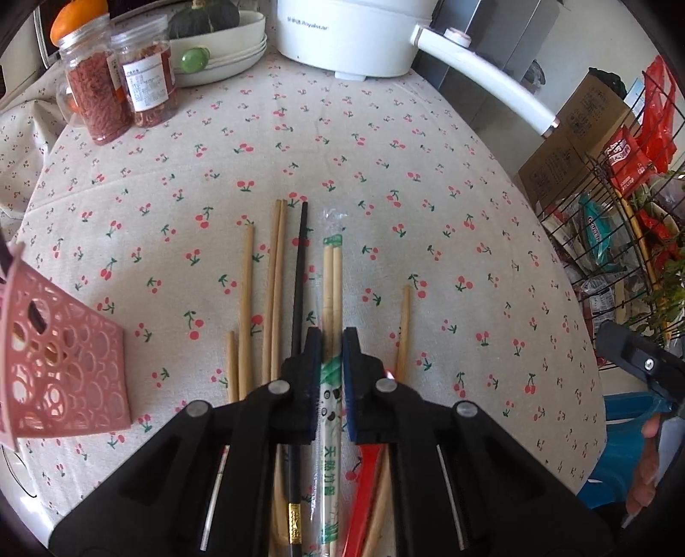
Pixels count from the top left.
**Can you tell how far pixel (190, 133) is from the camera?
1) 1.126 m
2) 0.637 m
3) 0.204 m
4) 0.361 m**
3

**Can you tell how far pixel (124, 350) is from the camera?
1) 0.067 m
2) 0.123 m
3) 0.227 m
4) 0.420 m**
2

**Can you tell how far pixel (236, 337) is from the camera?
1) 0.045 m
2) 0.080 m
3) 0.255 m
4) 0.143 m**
4

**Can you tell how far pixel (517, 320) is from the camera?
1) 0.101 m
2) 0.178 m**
2

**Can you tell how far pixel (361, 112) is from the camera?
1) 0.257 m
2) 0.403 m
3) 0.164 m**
1

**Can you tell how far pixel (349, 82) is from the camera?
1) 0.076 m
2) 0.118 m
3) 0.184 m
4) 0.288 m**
4

